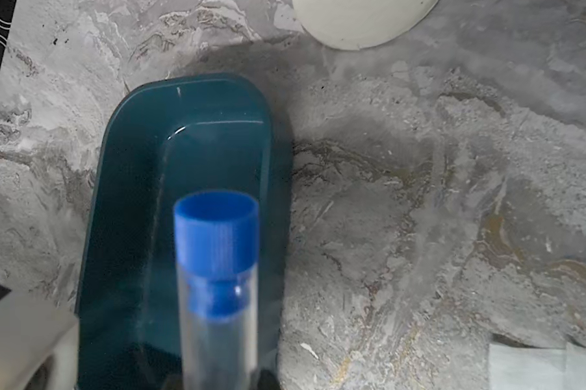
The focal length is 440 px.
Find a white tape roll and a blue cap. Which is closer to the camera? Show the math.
White tape roll: pixel (355, 9), depth ~ 33.3 cm
Blue cap: pixel (216, 217), depth ~ 8.1 cm
Comparison: 8.1 < 33.3
Closer: blue cap
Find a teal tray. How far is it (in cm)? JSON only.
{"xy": [194, 134], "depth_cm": 40.0}
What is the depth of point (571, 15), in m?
0.26
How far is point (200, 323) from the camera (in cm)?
8.5
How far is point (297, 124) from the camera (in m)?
0.35
